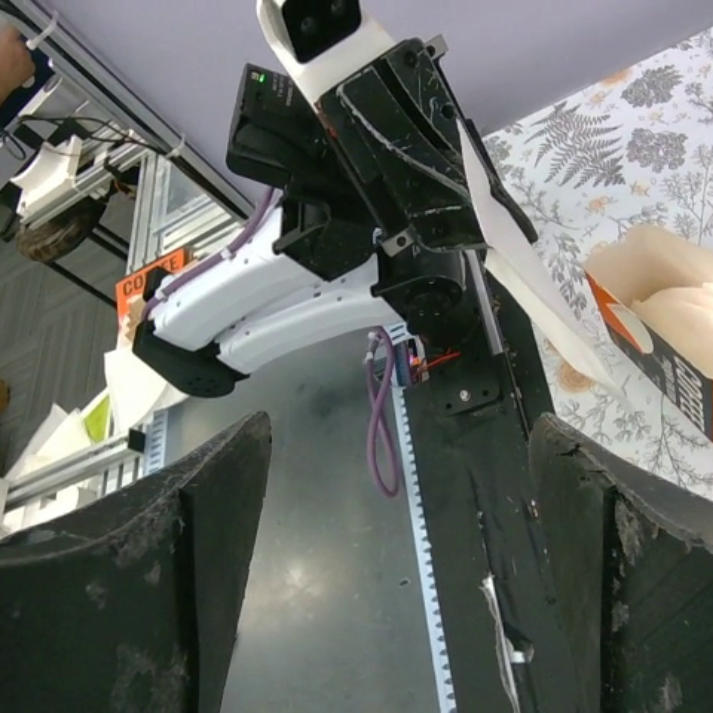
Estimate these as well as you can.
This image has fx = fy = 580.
Q1. how far is the paper at (513, 260) in front of gripper along the direction its pointing
Reply in plain English.
A1. Approx. 12.5 cm.

Q2. Which direction and how far sideways to align the fingertips with the paper at (513, 260)? Reply in plain English.
A2. That's 5.3 cm to the right.

